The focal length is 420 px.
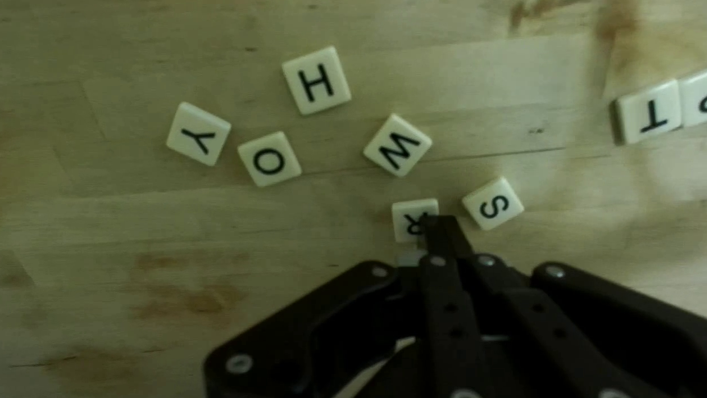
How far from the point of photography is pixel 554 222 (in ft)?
0.571

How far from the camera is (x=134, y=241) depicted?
0.184m

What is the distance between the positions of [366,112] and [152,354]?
6.97 inches

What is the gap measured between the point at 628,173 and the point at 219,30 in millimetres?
159

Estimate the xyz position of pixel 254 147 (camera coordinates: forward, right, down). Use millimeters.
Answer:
(154, -37, -19)

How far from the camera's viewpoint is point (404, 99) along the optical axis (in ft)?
0.484

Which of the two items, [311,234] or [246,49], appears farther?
[311,234]

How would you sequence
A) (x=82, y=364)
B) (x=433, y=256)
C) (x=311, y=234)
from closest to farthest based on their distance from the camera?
(x=433, y=256) → (x=311, y=234) → (x=82, y=364)

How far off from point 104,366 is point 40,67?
0.541 ft

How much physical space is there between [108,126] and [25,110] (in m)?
0.029

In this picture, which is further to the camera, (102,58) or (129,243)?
(129,243)

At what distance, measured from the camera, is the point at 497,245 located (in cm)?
18.1

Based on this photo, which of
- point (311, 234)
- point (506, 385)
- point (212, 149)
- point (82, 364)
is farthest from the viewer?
point (82, 364)

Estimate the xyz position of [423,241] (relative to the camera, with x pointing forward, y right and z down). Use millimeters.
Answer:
(154, 26, 16)

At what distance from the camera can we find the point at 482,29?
0.135 metres

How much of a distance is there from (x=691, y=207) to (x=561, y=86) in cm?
8.2

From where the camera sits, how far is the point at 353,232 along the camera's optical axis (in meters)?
0.179

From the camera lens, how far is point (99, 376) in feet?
0.777

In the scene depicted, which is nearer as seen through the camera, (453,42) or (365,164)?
(453,42)

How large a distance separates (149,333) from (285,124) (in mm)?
140

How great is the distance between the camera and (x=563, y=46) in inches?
5.40

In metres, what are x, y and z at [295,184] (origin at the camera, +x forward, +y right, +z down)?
(0.167, -0.023, -0.006)

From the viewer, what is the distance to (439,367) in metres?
0.075
